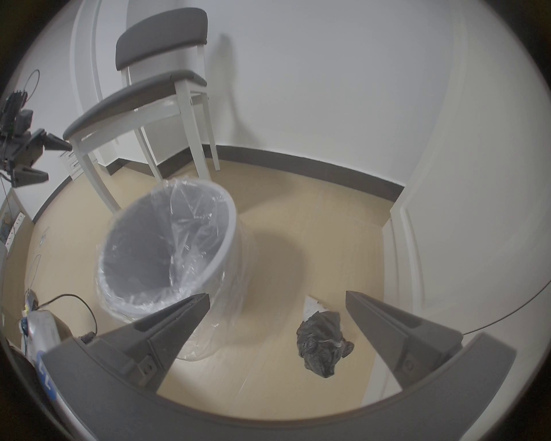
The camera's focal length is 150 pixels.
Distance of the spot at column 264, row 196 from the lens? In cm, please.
58.7 centimetres
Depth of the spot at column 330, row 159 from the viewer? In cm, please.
59.1 centimetres
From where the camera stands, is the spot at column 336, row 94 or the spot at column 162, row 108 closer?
the spot at column 162, row 108
